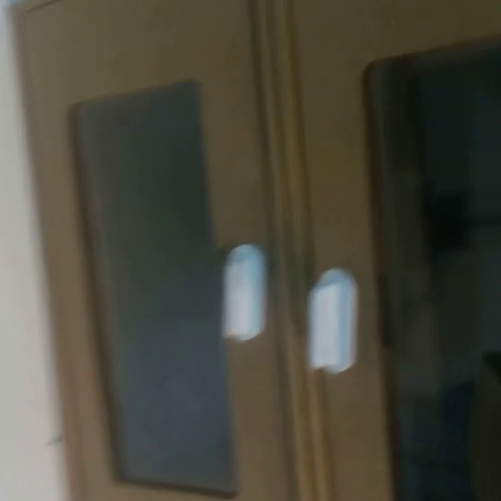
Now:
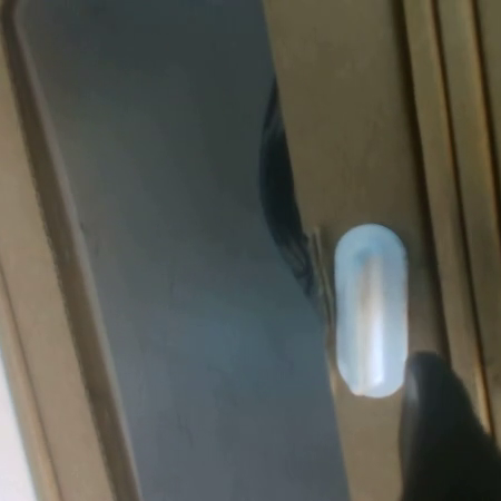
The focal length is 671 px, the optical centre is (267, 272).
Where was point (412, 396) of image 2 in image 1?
on the gripper
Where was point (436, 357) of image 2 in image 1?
on the gripper
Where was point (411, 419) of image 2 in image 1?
on the gripper
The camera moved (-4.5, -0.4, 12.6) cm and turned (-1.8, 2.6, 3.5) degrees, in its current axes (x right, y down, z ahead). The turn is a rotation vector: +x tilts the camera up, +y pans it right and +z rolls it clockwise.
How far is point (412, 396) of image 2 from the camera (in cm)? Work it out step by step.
Same point in image 1: it moves with the camera, so can't triangulate
Depth ~ 10.7 cm
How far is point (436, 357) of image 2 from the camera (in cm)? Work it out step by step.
Same point in image 1: it moves with the camera, so can't triangulate
Depth ~ 11.1 cm
